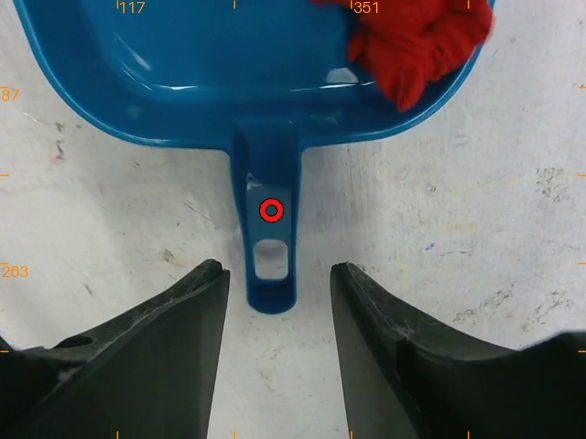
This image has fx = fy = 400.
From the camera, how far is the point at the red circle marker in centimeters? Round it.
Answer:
About 13 cm.
